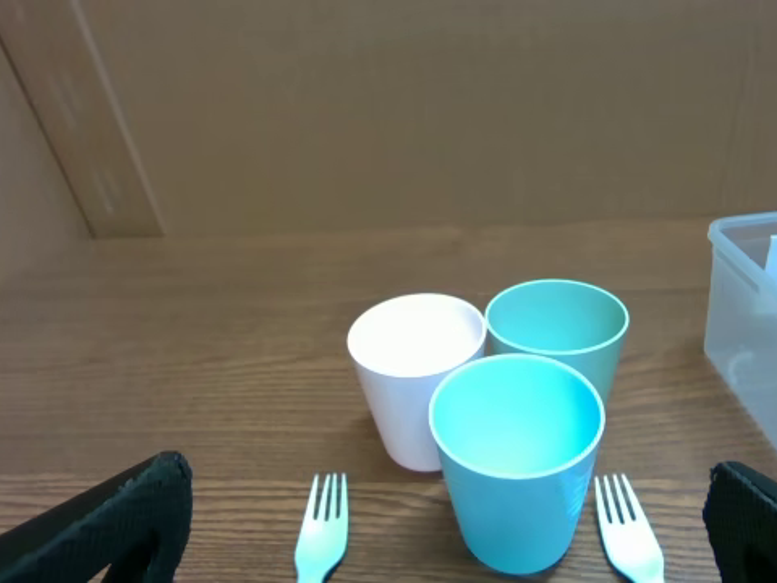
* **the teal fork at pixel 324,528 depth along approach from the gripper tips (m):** 0.121
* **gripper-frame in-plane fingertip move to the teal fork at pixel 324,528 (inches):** left: 2.6; down: 6.3
